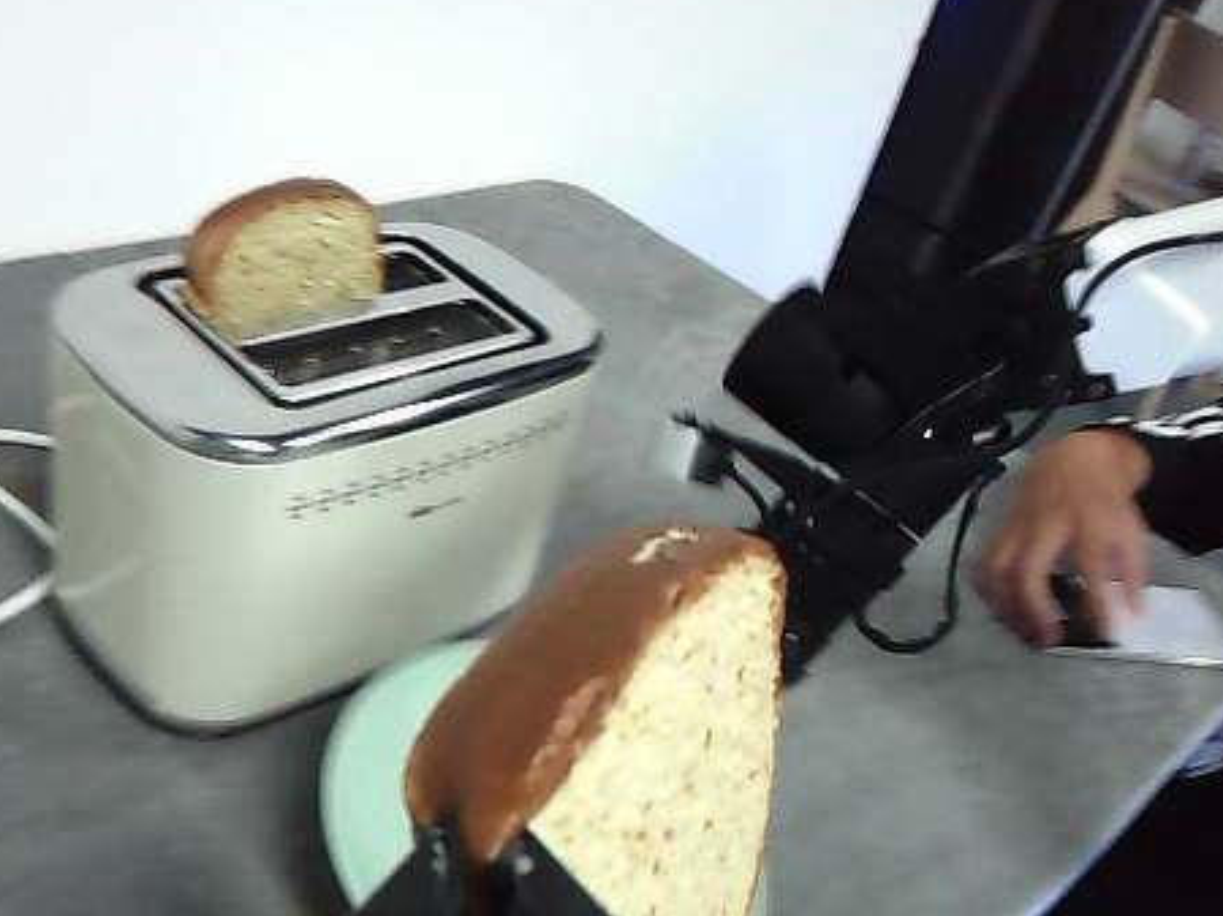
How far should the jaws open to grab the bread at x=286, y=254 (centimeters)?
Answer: 6.1 cm
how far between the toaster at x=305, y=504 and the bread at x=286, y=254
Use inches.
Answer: 5.0 in
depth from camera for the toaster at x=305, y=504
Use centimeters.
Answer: 51.0 cm
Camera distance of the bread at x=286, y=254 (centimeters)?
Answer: 55.6 cm
